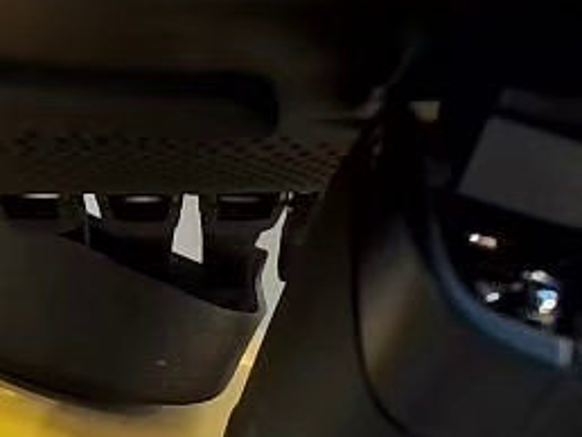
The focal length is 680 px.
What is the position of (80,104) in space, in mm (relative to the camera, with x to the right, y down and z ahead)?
(-20, -11, 66)

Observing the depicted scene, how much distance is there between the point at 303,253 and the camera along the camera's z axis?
0.234ft

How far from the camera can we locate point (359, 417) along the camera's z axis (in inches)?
2.41

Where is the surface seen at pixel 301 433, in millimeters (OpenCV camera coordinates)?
(1, 21, 66)

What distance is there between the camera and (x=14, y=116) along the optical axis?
0.224 ft

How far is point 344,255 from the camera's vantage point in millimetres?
64

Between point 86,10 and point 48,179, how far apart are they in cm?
4.0

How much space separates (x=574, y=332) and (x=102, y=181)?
0.059m

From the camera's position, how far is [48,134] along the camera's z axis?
0.241 ft

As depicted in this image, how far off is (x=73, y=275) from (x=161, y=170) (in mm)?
83

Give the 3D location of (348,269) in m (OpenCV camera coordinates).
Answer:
(0.005, 0.005, 0.063)

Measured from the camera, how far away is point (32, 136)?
0.074 metres

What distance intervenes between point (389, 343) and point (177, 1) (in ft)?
0.105

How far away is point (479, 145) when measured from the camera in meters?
0.059

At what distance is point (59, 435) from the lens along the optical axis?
14.3cm

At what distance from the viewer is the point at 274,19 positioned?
0.057 metres

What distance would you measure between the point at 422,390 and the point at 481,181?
0.018 meters
